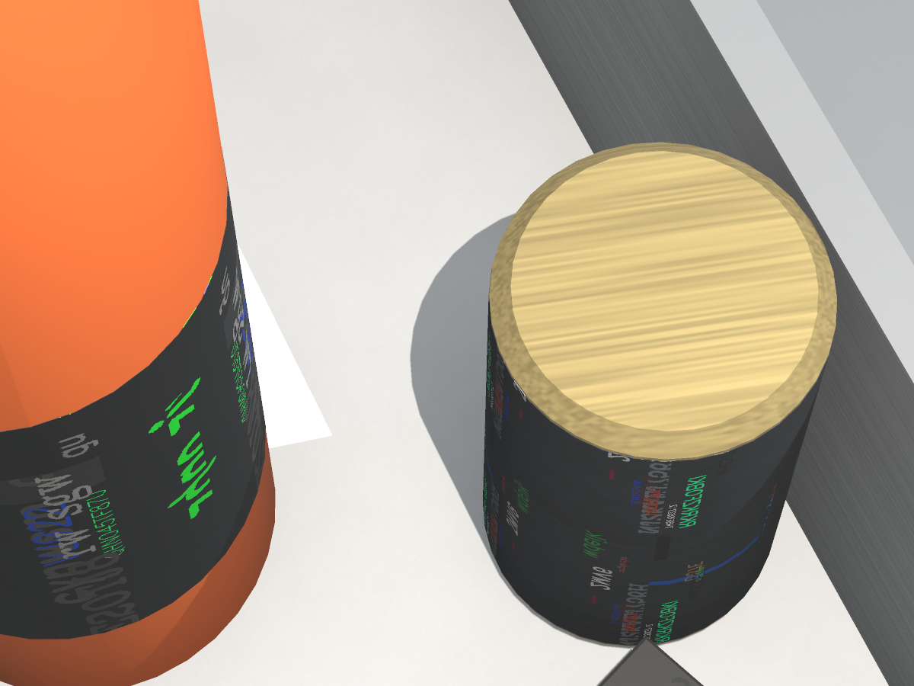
What distance is pixel (480, 385) from the camera at?
a. 26.5 inches b. 12.1 inches

a. 26.5 inches

Distance of pixel (803, 63) from the lens?
a. 13.3 inches b. 27.7 inches

b. 27.7 inches

Which of the two, pixel (100, 41) or pixel (181, 455), is further from the camera?
a. pixel (100, 41) b. pixel (181, 455)

b. pixel (181, 455)

